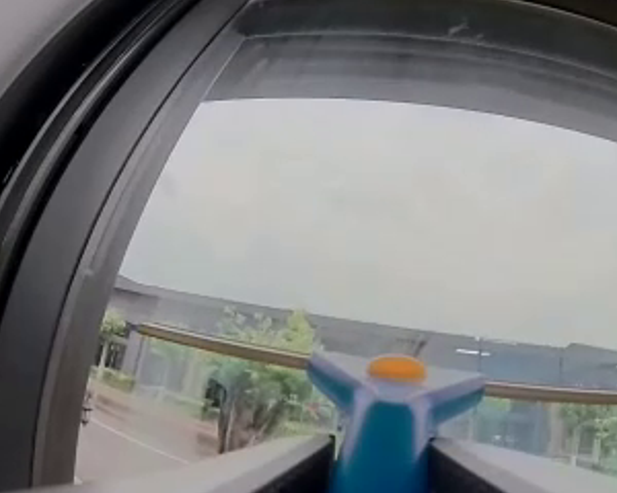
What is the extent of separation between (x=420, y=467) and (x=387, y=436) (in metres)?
0.01

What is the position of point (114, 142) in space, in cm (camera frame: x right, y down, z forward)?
(-18.4, -9.9, 28.2)

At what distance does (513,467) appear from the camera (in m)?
0.05

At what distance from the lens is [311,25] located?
0.38 meters

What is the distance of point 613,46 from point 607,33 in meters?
0.03

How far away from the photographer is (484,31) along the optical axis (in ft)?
1.02

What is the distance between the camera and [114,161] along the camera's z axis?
0.28 meters

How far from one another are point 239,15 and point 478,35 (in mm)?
325

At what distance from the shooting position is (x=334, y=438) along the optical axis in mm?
90

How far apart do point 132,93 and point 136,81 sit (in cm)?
1.4

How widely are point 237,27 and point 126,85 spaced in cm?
20.8

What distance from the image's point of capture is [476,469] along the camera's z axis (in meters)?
0.06

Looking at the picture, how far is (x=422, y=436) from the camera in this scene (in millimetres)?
80

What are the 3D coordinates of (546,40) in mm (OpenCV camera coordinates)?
(275, -275, 286)

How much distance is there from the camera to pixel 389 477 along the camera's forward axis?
0.230 feet

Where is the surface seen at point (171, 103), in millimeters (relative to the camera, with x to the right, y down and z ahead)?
(-157, -161, 343)

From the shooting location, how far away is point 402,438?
7.9cm
